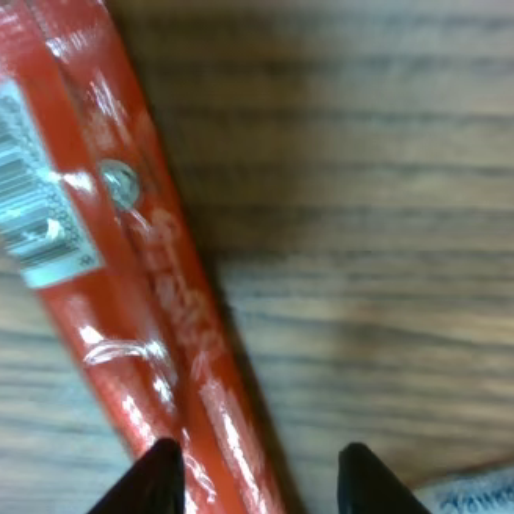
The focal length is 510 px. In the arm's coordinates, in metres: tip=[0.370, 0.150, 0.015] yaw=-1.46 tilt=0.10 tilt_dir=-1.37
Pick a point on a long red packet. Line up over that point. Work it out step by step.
Long red packet: at (18, 77)
Spot straight below the gripper: (260, 424)
Gap right in the picture ≈ -0.037 m
Gap up in the picture ≈ 0.066 m
Picture right, in the arm's axes = (cos(yaw), sin(yaw)) = (cos(-1.46), sin(-1.46)) = (0.111, -0.994)
Picture up, in the arm's axes = (-sin(yaw), cos(yaw)) = (0.994, 0.111)
Move = gap right · picture right + gap up · picture up = -0.037 · (0.111, -0.994) + 0.066 · (0.994, 0.111) = (0.061, 0.044) m
Target = tip + move = (0.370, 0.150) + (0.061, 0.044) = (0.431, 0.194) m
Distance to move = √(0.061² + 0.044²) = 0.075 m
Lined up to begin with (within 0.02 m)? 0.075 ≥ 0.02, so no
